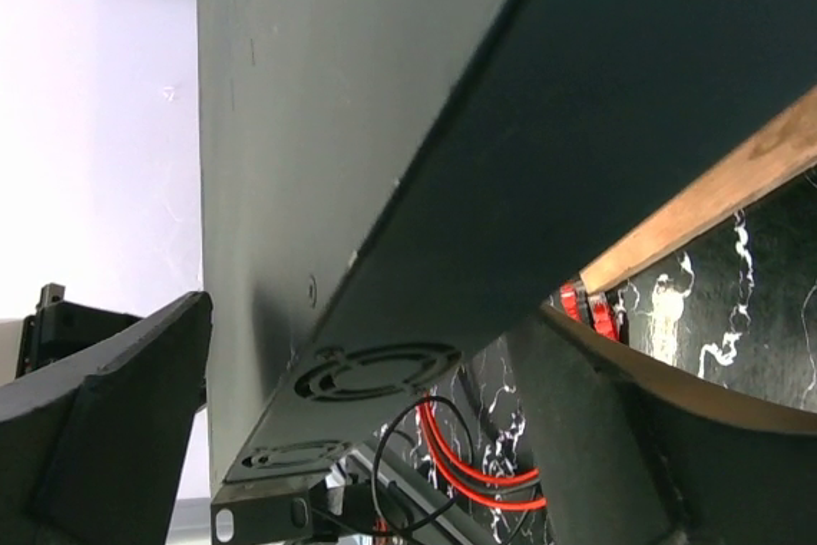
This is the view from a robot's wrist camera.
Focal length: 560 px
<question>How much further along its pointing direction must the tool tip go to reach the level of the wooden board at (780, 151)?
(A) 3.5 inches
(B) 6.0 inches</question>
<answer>B</answer>
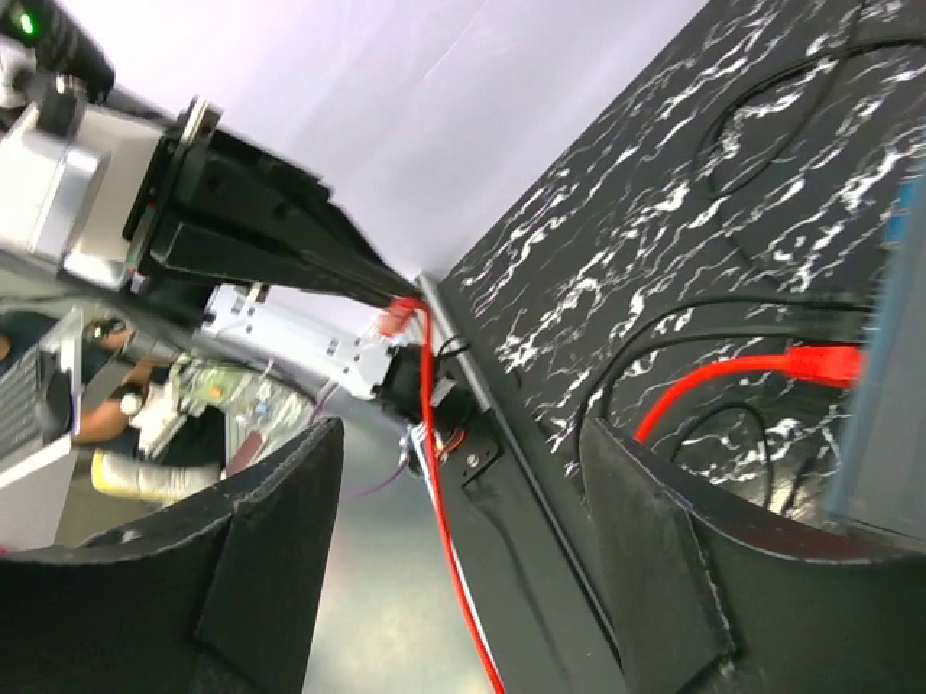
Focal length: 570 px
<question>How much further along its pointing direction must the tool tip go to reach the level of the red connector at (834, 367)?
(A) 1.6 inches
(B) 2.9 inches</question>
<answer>A</answer>
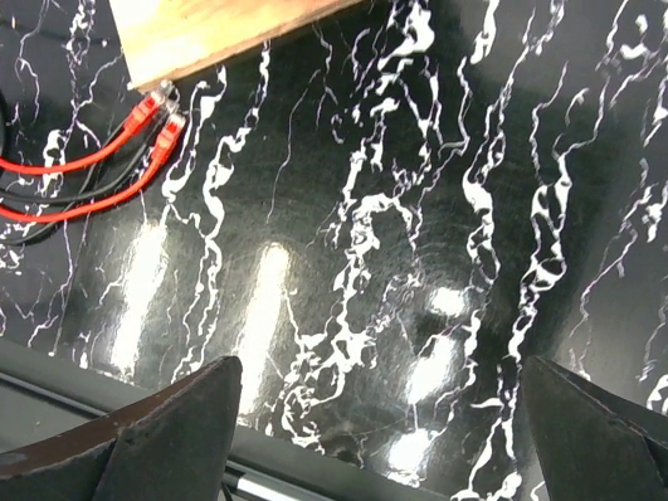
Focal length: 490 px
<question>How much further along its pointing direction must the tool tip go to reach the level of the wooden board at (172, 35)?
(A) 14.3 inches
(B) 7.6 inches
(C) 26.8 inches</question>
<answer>A</answer>
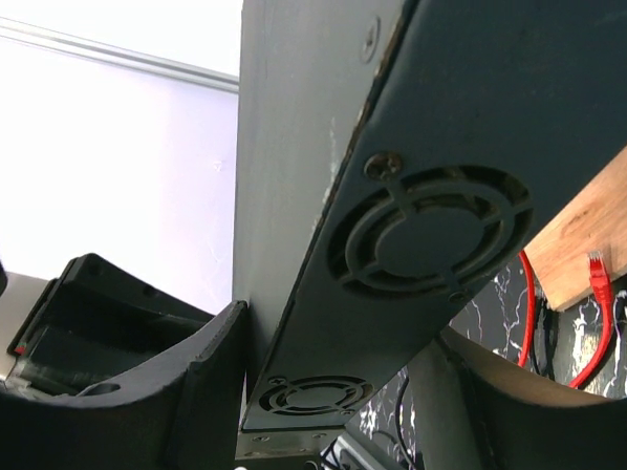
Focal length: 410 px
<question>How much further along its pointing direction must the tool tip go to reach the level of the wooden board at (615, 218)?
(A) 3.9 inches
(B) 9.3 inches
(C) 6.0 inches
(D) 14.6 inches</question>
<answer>C</answer>
